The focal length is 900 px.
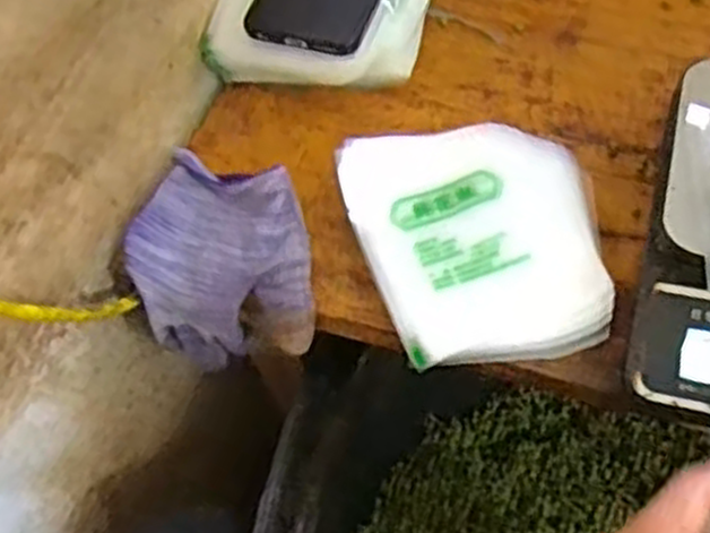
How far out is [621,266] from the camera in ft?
1.619

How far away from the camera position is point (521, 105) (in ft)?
1.913

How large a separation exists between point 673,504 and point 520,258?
180 mm

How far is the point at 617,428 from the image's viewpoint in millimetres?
692

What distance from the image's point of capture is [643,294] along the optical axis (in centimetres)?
44.6

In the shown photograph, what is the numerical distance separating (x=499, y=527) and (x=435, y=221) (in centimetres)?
24.7

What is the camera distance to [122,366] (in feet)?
1.924

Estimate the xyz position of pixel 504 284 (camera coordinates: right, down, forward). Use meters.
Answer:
(0.081, 0.010, 0.483)

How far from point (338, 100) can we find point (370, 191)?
114 millimetres

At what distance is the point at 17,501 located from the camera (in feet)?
1.740

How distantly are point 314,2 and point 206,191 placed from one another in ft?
0.466

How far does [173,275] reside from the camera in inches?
20.60

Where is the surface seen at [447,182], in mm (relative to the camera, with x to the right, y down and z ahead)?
(54, -49, 524)

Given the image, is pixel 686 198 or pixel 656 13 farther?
pixel 656 13

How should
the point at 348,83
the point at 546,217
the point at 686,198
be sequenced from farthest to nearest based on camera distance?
the point at 348,83 > the point at 546,217 > the point at 686,198

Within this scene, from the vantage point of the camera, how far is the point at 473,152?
0.532 metres

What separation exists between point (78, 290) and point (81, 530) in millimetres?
170

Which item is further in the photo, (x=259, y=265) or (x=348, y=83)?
(x=348, y=83)

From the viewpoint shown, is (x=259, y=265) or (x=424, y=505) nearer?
(x=259, y=265)

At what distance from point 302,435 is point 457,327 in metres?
0.170

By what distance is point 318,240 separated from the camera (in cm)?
52.9

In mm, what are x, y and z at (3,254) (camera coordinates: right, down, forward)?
(-178, -6, 474)

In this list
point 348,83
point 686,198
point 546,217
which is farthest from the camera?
point 348,83
